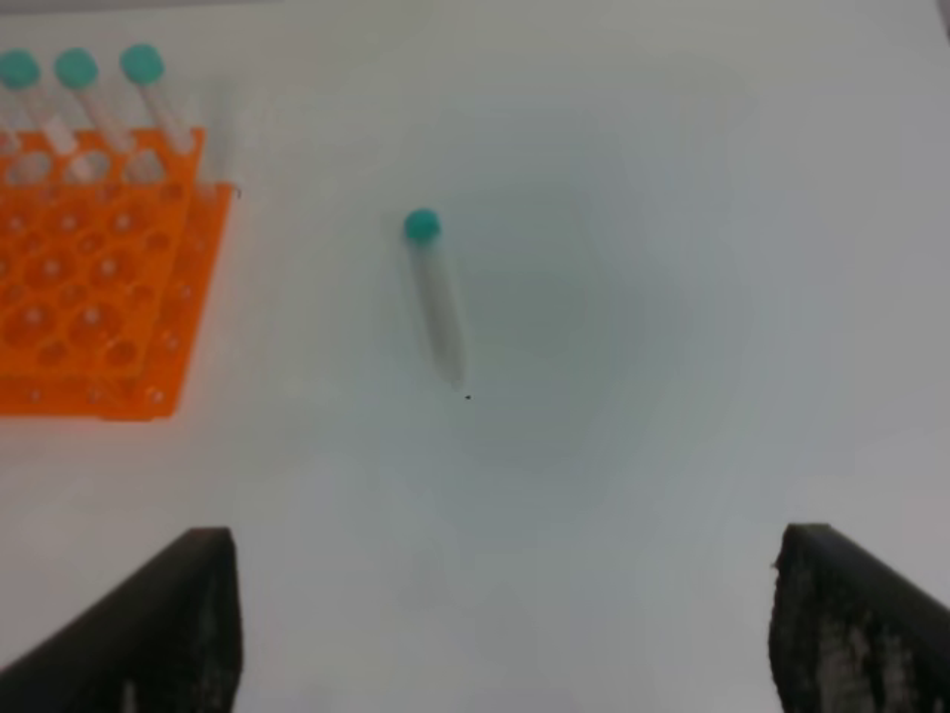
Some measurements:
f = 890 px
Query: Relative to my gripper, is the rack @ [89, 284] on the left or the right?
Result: left
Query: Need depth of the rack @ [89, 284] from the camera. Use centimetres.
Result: about 46.7 centimetres
